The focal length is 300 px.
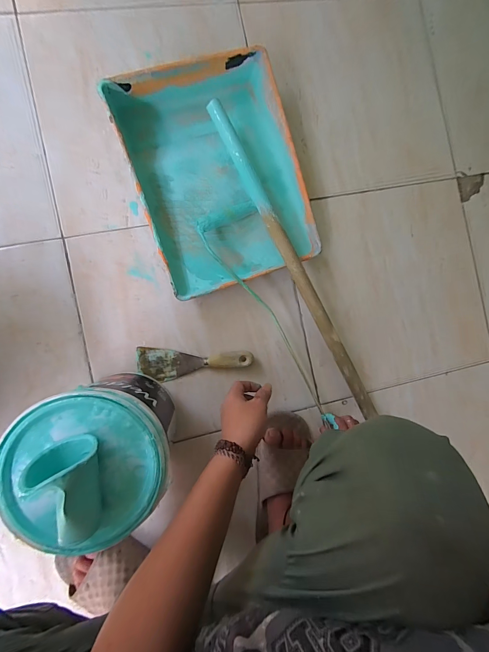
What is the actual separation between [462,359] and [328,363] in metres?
0.30

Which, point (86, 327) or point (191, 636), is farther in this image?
point (86, 327)

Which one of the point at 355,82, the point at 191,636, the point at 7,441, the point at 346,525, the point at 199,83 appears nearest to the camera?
the point at 346,525

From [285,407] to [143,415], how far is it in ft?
0.97

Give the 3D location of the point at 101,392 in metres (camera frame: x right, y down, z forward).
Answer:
(-0.165, 0.077, 0.345)

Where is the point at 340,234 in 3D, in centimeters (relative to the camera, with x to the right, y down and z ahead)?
(18.7, -17.8, 58.5)

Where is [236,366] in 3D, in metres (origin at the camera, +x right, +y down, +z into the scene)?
(-0.014, 0.071, 0.532)

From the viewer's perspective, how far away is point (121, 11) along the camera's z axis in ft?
1.84

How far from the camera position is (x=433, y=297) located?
607mm

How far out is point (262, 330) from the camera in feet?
1.83

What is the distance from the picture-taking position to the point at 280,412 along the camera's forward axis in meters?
0.55

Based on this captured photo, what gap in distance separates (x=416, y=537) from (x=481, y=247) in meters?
0.66

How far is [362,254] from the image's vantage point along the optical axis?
1.931ft

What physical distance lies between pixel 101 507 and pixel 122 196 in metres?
0.48

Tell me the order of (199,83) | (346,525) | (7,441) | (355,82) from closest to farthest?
(346,525)
(7,441)
(199,83)
(355,82)

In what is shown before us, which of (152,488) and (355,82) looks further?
(355,82)

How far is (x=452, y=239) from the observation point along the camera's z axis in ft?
2.02

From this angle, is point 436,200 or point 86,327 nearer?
point 86,327

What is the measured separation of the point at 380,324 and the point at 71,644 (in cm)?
60.8

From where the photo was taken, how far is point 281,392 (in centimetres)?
56.4

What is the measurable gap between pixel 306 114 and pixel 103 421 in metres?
0.64

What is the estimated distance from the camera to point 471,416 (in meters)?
0.63

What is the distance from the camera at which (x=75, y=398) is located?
334mm
